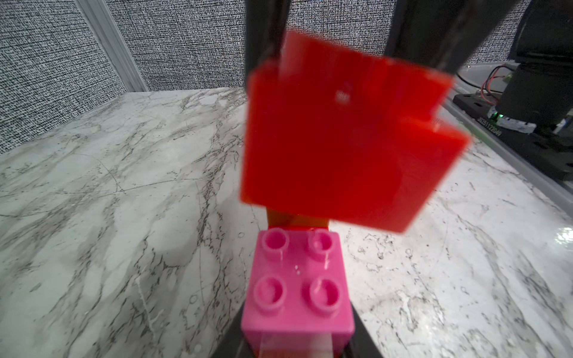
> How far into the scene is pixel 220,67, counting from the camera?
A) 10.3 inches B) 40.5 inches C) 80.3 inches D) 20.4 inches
D) 20.4 inches
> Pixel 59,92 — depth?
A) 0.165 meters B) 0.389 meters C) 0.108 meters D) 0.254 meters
B) 0.389 meters
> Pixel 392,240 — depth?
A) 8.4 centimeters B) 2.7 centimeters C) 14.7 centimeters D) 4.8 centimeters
C) 14.7 centimeters
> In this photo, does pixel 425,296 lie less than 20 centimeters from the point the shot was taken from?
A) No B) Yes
B) Yes
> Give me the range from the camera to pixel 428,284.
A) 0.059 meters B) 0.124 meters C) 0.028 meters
B) 0.124 meters
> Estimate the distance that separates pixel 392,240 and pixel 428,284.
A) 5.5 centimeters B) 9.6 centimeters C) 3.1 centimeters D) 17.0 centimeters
C) 3.1 centimeters
